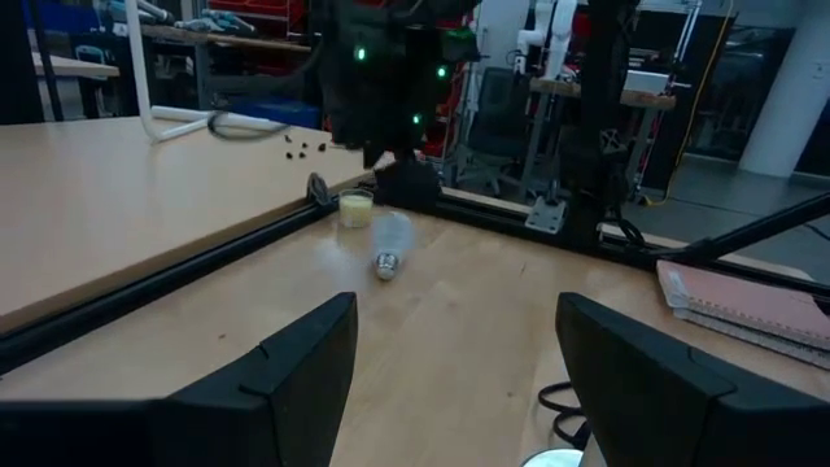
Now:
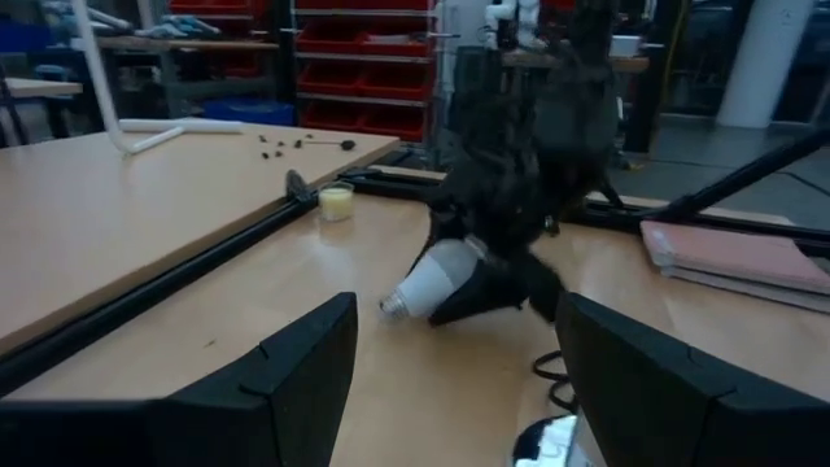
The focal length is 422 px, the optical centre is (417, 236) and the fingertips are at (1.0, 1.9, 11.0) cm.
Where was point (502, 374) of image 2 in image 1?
[507, 399]
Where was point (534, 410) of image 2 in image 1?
[538, 440]
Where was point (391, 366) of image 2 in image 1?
[397, 382]
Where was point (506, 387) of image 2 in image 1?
[511, 411]
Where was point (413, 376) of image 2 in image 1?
[418, 395]
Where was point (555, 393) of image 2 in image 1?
[560, 425]
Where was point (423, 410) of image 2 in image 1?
[427, 429]
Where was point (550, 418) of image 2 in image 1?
[554, 448]
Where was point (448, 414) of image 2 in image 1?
[451, 435]
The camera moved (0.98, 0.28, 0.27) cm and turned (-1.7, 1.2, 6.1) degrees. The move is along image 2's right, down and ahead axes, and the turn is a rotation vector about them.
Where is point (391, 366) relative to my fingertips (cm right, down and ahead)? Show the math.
In image 1: (397, 382)
Lens distortion: small
With the camera's turn undone = (397, 382) rotated by (1.7, -1.2, -6.1) degrees = (403, 370)
Disparity in x = 403 − 391 = 12 px
Pixels from centre = 403 − 417 = -14 px
Depth = (focal length × move right − pixels from centre × move ahead) / disparity = (422 × 0.98 − (-14) × 0.27) / 12 = (413.56 − (-3.78)) / 12 = 417.34 / 12 = 34.8 cm
Right of the camera = (x − centre x) × depth / focal length = (391 − 417) × 34.8 / 422 = -2.1 cm
Down from the camera = (y − centre y) × depth / focal length = (366 − 236) × 34.8 / 422 = 10.7 cm
From the fingertips = (right, down, depth) − fingertips = (-2.1, 10.7, 34.8) − (1.0, 1.9, 11.0) = (-3.1, 8.8, 23.8) cm
Between the fingers? no
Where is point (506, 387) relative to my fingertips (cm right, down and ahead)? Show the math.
In image 1: (511, 411)
Lens distortion: small, but the point shifts too little to triangulate reliably
Estimated depth ≈ 32.5 cm
Right of the camera = (x − centre x) × depth / focal length = (506 − 417) × 32.5 / 422 = 6.9 cm
Down from the camera = (y − centre y) × depth / focal length = (387 − 236) × 32.5 / 422 = 11.6 cm
From the fingertips = (right, down, depth) − fingertips = (6.9, 11.6, 32.5) − (1.0, 1.9, 11.0) = (5.9, 9.7, 21.5) cm
Between the fingers? no
